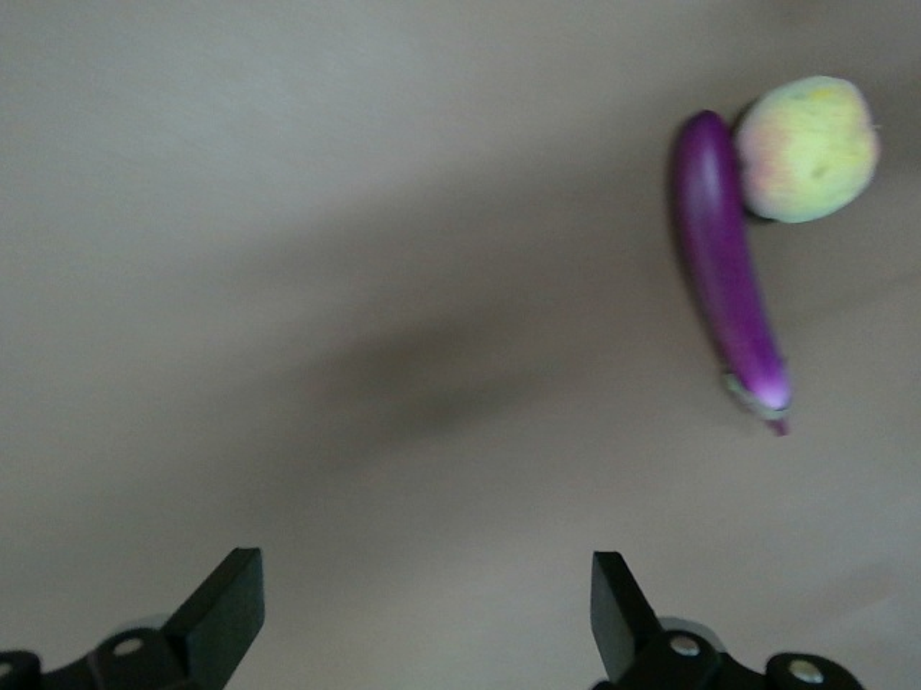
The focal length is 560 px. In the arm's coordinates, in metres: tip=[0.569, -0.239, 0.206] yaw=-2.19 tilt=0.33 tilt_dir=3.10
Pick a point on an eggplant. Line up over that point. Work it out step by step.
Eggplant: pixel (705, 173)
Spot straight below the gripper: (387, 334)
Offset right in the image: about 0.194 m
Offset up in the image: about 0.095 m
Image right, in the arm's axes = (cos(yaw), sin(yaw)) = (cos(-2.19), sin(-2.19)) = (-0.580, -0.814)
Image up, in the arm's axes = (-sin(yaw), cos(yaw)) = (0.814, -0.580)
Move = offset right * image right + offset up * image up = 0.194 * (-0.580, -0.814) + 0.095 * (0.814, -0.580) = (-0.035, -0.213) m
Target = tip + move = (0.569, -0.239) + (-0.035, -0.213) = (0.534, -0.452) m
Length of the move = sqrt((-0.035)^2 + (-0.213)^2) = 0.216 m
Already lined up (within 0.02 m)? 0.216 >= 0.02, so no
